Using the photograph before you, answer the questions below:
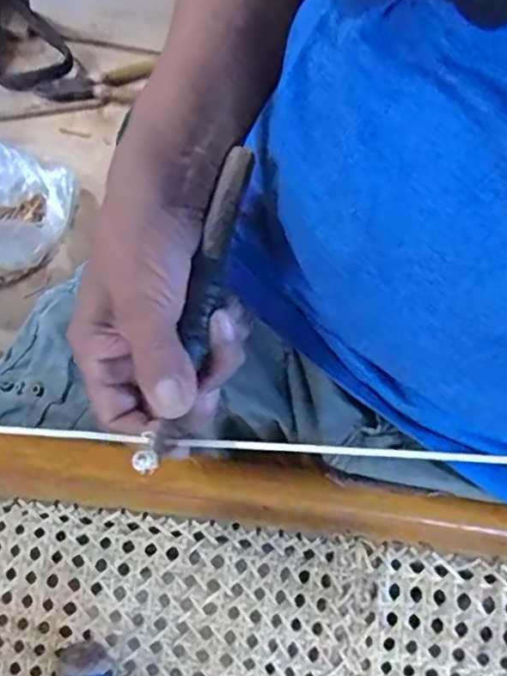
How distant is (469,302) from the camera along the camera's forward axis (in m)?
0.268

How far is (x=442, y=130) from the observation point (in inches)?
10.13

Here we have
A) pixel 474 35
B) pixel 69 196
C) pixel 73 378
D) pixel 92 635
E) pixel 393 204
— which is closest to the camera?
pixel 474 35

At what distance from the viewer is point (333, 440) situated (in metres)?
0.363

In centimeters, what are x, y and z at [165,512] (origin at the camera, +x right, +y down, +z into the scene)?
(-5.1, 10.2, 35.0)

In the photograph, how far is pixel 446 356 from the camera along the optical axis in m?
0.286

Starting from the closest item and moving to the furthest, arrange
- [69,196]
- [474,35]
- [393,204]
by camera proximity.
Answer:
1. [474,35]
2. [393,204]
3. [69,196]

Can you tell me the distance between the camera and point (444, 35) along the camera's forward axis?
0.816 ft

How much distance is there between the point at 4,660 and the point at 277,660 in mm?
156

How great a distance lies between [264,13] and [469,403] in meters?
0.218

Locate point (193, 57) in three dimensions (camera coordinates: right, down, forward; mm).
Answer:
(-31, -137, 323)

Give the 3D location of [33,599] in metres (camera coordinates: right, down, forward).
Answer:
(-0.127, 0.151, 0.334)

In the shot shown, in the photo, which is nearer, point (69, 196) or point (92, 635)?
point (92, 635)

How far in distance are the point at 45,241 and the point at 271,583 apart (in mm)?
328

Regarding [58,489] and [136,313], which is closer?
[136,313]

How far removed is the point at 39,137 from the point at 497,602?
21.50 inches

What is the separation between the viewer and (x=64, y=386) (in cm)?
38.4

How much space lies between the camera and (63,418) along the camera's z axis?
38.1cm

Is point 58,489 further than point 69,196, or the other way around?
point 69,196

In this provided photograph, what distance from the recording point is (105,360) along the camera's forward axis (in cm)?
28.8

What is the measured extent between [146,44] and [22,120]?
0.503 ft

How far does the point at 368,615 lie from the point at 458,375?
0.491ft

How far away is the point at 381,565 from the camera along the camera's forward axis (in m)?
0.350
